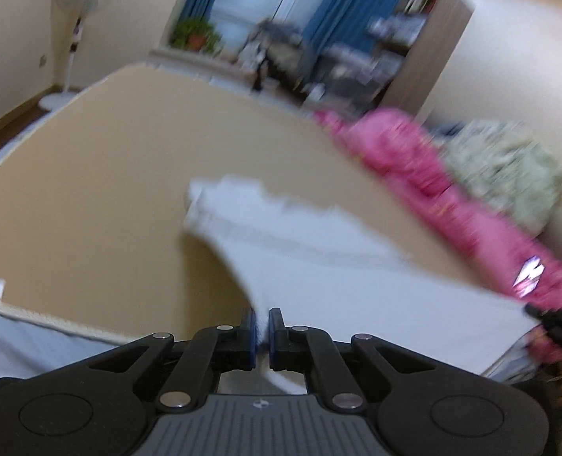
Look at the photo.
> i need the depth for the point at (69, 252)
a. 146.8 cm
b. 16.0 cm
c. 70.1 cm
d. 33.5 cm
d.
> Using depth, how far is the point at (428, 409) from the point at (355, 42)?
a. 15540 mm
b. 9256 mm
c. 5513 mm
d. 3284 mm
d.
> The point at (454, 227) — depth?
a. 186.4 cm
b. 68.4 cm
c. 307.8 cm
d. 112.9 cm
d.
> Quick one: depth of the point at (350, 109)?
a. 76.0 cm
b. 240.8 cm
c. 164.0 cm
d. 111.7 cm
b.
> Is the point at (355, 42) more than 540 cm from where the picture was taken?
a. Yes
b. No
b.
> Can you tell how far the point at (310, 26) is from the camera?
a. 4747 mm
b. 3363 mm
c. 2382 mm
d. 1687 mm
c.
